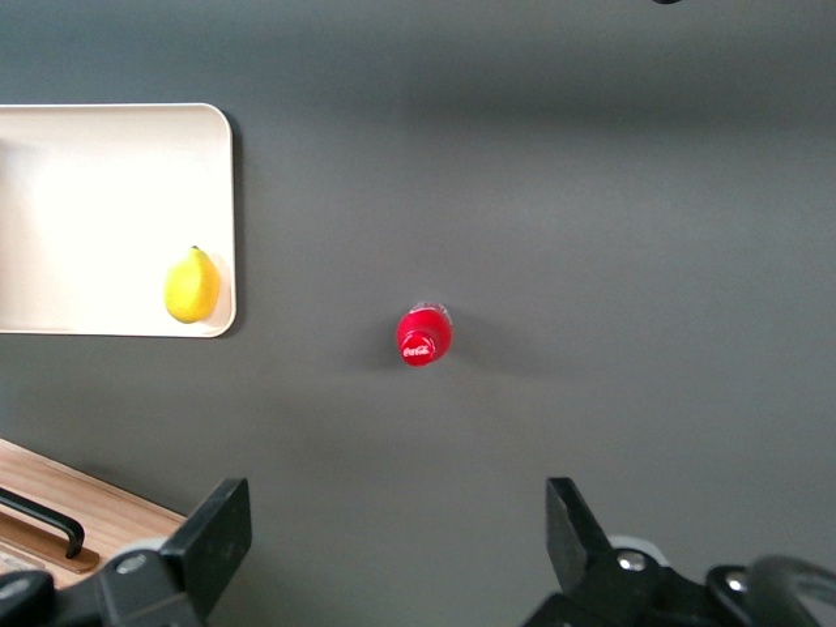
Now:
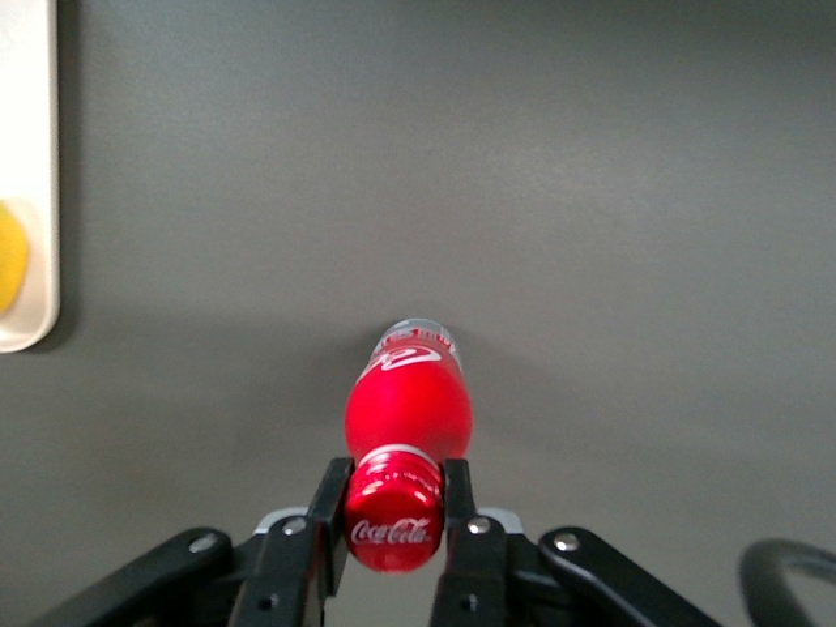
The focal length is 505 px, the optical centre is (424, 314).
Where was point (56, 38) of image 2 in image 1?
[232, 170]
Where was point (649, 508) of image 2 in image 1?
[581, 401]
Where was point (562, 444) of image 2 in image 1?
[522, 365]
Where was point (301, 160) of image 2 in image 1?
[360, 218]
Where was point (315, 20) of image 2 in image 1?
[362, 145]
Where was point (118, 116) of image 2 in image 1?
[263, 206]
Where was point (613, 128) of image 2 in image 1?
[528, 183]
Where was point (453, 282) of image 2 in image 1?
[449, 276]
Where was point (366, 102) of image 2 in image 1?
[392, 184]
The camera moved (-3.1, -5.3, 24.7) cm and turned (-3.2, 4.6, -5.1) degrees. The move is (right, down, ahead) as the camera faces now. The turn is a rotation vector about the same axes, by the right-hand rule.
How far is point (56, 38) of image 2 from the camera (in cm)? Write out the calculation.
Same point in image 1: (232, 170)
Lens distortion: small
Corrected for the turn = (232, 170) rotated by (3.2, -4.6, 5.1) degrees = (196, 114)
Shift in x = 196 - 56 = 140 px
Pixels from centre = 196 - 424 = -228 px
Depth = (focal length * move right - pixels from centre * move ahead) / shift = (505 * (-3.1) - (-228) * 24.7) / 140 = (-1565.5 - (-5631.6)) / 140 = 4066.1 / 140 = 29.0 cm
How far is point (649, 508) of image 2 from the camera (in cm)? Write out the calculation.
Same point in image 1: (581, 401)
Lens distortion: small
Corrected for the turn = (581, 401) rotated by (3.2, -4.6, 5.1) degrees = (530, 382)
Shift in y = 382 - 508 = -126 px
Pixels from centre = 382 - 314 = 68 px
Depth = (focal length * move down - pixels from centre * move ahead) / shift = (505 * (-5.3) - 68 * 24.7) / (-126) = (-2676.5 - 1679.6) / (-126) = -4356.1 / (-126) = 34.6 cm
